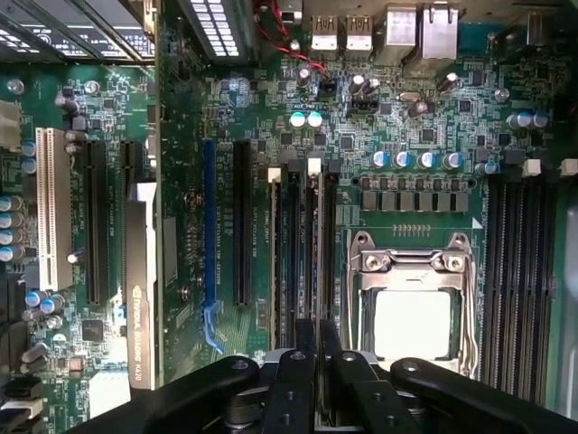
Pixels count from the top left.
Please estimate how far the surface at [284, 281] lies from the motherboard @ [406, 118].
Answer: around 0.114 metres
Give me the depth of the motherboard @ [406, 118].
Answer: around 0.199 metres
Measure the surface at [265, 271] to the surface at [309, 37], straight line.
Answer: around 0.129 metres
i need the depth for the surface at [284, 281]
Answer: around 0.199 metres
How far from the camera would you say the surface at [309, 37] is?
Answer: around 0.187 metres
How far away from the viewer does the surface at [97, 371] sit?
Answer: around 0.204 metres
